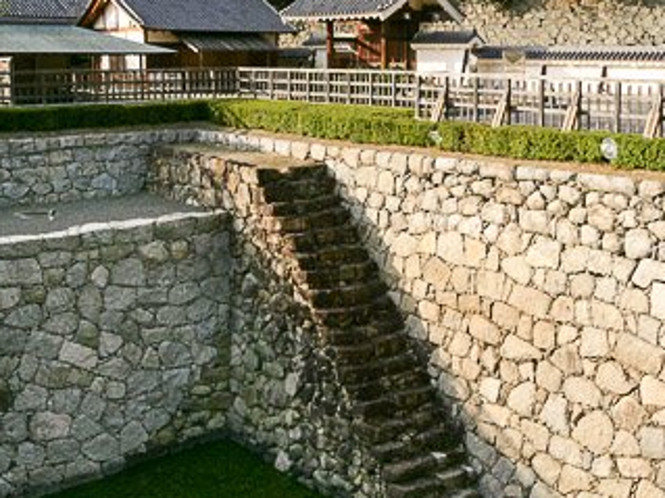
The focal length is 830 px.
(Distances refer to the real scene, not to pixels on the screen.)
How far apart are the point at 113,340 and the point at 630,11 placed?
25484 millimetres

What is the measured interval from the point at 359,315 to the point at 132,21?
16385mm

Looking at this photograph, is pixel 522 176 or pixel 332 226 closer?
pixel 522 176

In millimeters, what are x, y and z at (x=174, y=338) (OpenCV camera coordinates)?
(-2408, 1337, 13042)

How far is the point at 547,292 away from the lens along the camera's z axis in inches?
419

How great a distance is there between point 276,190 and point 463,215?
316 centimetres

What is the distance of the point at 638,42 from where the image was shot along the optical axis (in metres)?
30.1

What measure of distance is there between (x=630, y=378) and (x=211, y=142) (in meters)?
10.9

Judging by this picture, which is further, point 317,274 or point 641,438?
point 317,274

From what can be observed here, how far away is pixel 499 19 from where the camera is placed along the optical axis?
112ft

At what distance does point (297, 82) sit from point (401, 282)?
772cm

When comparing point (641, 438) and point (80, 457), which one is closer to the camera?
point (641, 438)

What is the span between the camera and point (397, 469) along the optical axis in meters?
10.8

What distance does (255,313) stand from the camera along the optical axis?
1303 centimetres

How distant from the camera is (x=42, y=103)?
18.9 m

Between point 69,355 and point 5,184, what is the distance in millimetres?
5442

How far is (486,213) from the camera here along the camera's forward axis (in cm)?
1143

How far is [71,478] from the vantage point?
12176mm

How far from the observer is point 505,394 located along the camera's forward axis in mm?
11217

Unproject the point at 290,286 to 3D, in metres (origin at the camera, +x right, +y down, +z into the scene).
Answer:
(-0.59, 0.52, 12.38)

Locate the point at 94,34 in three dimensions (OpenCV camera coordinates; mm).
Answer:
(-6704, -6141, 23440)
